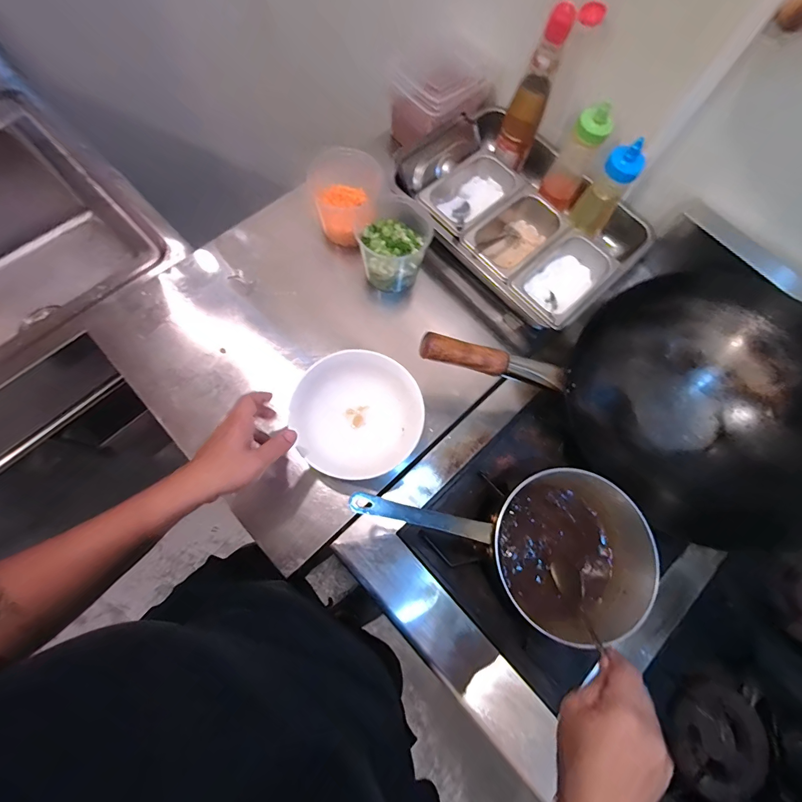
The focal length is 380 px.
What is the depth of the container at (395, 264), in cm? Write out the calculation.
Opposite edges: (411, 199), (374, 289)
Physical span ≈ 16.0 cm
Span in pixels = √((411 - 374)² + (289 - 199)²) = 97 px
Distance = focal length × physical span / span in pixels = 380 × 16.0 / 97 = 62.7 cm
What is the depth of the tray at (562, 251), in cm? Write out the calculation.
Opposite edges: (433, 132), (596, 300)
Physical span ≈ 40.0 cm
Span in pixels = √((596 - 433)² + (300 - 132)²) = 234 px
Distance = focal length × physical span / span in pixels = 380 × 40.0 / 234 = 65.0 cm
